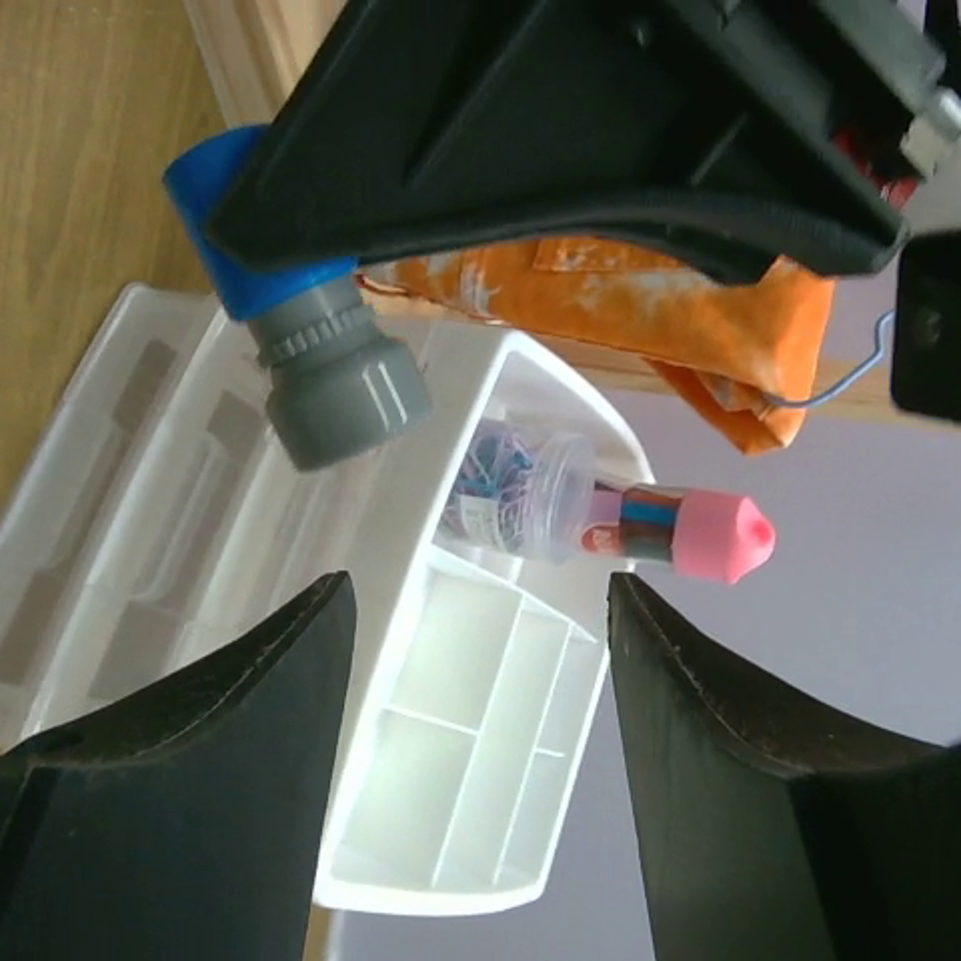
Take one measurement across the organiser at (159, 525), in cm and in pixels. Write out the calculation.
Real size ≈ 31.5 cm
Edge pixels: (47, 437), (595, 702)
Size in pixels = √((595 − 47)² + (702 − 437)²) = 609 px
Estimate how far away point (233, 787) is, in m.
0.086
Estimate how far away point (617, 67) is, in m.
0.137
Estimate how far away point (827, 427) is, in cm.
64.3
